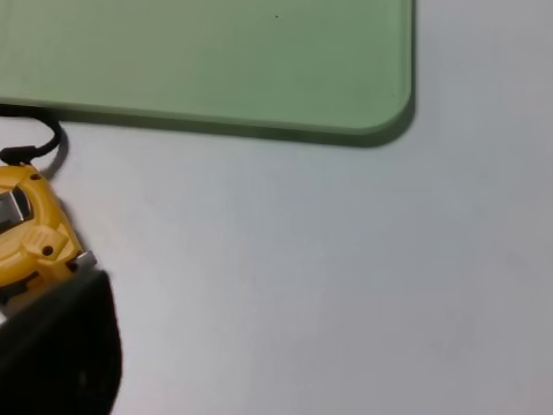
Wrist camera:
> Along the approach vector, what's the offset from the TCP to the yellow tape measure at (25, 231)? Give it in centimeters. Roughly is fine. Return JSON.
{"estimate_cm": 19}
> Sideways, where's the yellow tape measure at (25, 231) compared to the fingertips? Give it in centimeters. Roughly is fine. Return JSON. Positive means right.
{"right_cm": -16}
